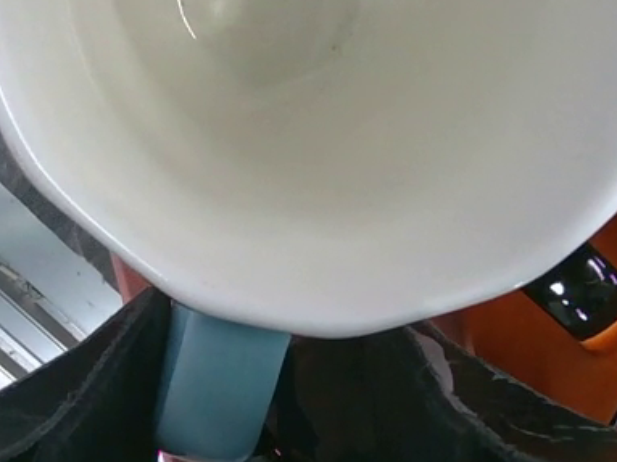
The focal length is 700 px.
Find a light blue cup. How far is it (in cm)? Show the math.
Pixel: (223, 358)
Opposite edges: (163, 376), (270, 405)
Apparent span = sqrt((270 - 163)^2 + (405 - 376)^2) = 111 px
Real span ≈ 1.9 cm
Distance from the camera = focal length * real span / apparent span = 700 * 1.9 / 111 = 12.0 cm
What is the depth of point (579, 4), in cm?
8.9
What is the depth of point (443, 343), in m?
0.109
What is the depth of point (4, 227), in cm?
20.6
